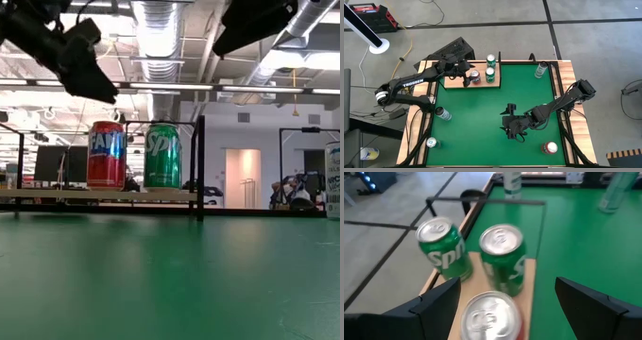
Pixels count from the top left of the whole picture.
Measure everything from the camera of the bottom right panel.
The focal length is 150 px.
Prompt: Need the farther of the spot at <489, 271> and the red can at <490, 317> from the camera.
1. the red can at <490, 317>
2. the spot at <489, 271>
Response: 2

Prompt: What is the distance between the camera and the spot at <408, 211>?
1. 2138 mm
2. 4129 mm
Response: 1

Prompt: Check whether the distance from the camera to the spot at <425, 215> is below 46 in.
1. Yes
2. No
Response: 2

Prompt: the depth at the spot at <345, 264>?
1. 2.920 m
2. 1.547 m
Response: 2

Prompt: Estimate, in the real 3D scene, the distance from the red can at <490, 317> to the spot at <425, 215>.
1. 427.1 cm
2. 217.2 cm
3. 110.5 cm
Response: 2

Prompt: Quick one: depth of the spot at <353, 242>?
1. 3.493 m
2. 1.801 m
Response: 2

